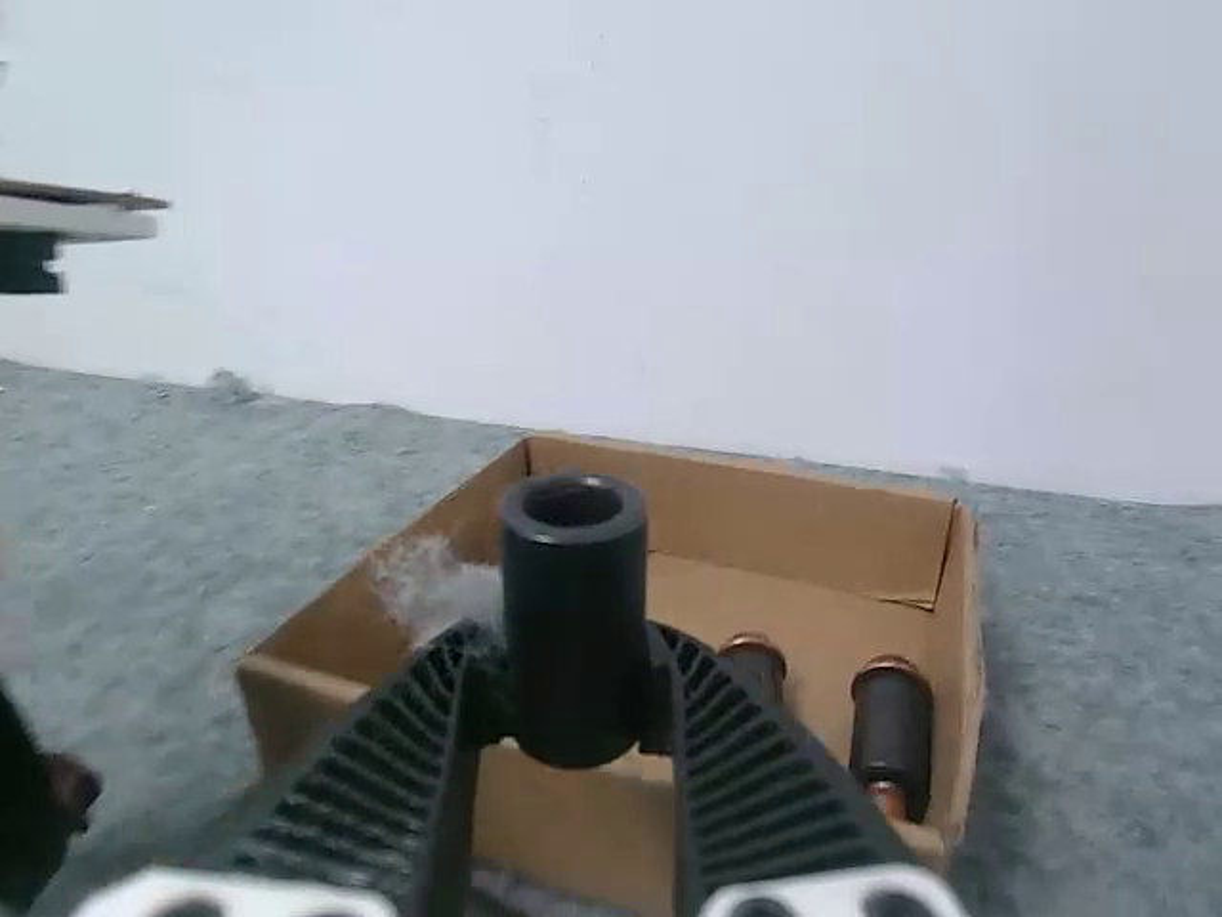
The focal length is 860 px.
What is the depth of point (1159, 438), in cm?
35.8
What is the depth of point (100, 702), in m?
0.255
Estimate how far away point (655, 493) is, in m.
0.308
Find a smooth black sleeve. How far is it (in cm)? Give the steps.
Position in the image: (569, 583)
Edges: (573, 472), (577, 766)
Size in the image = sqrt((577 - 573)^2 + (766 - 472)^2) = 294 px
Actual size ≈ 3.9 cm
Distance from the camera = focal length * actual size / size in the image = 860 * 3.9 / 294 = 11.4 cm
